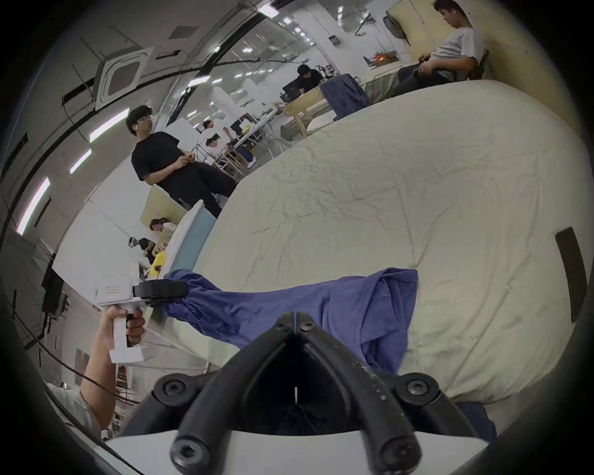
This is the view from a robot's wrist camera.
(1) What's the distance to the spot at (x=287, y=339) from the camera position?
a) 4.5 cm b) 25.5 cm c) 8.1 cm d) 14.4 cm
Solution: c)
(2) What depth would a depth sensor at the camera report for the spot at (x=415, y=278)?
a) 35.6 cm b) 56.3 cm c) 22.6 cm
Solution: c)
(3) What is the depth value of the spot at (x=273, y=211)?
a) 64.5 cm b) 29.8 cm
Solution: a)
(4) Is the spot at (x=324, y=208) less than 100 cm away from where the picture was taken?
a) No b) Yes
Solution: b)
